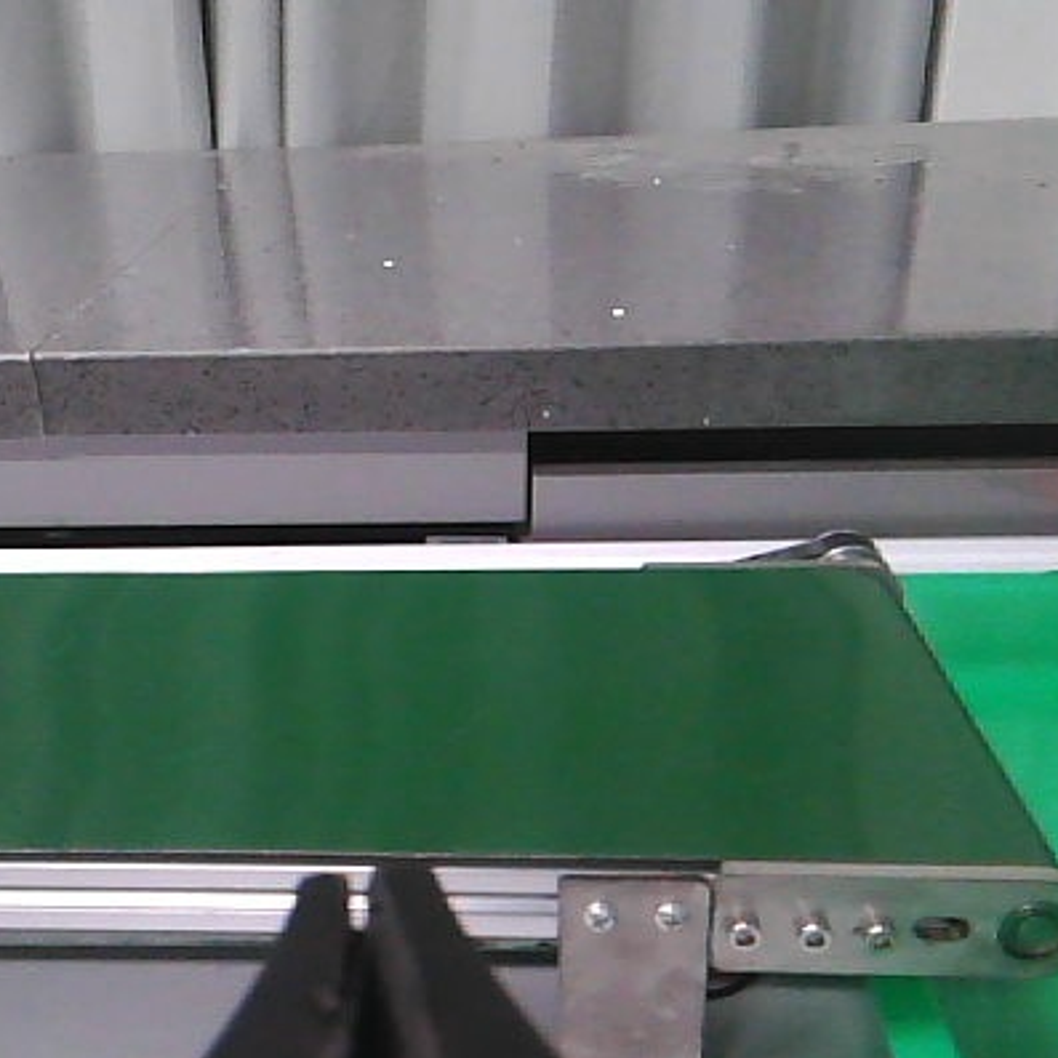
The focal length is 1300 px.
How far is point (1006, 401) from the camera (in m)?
0.557
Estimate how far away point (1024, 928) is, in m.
0.292
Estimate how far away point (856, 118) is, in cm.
105.6
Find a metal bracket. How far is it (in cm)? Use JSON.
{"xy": [632, 974], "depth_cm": 30.9}
